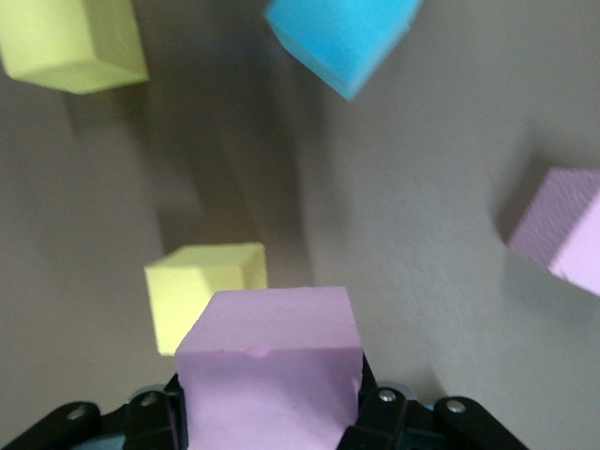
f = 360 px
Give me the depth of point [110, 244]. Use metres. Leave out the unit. 0.292
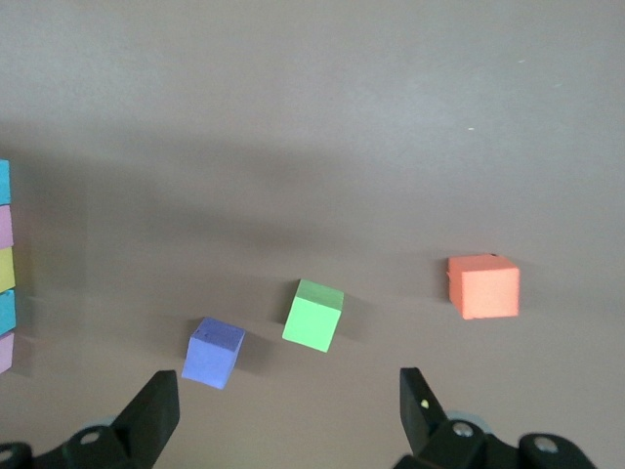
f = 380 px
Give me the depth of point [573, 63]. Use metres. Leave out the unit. 0.412
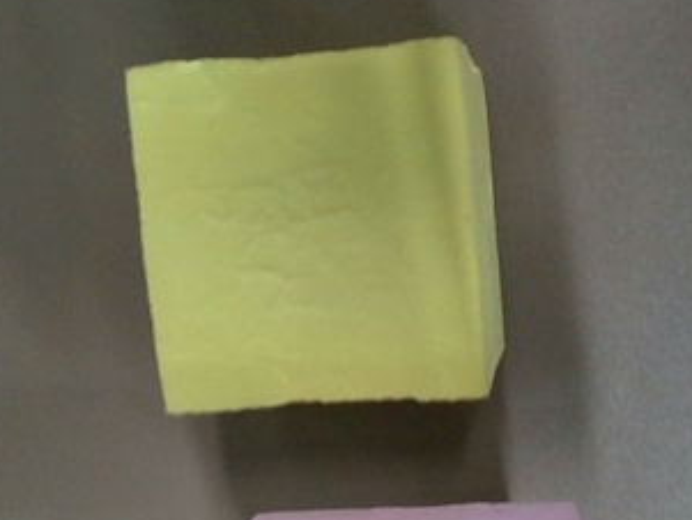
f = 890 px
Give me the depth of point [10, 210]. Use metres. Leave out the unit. 0.234
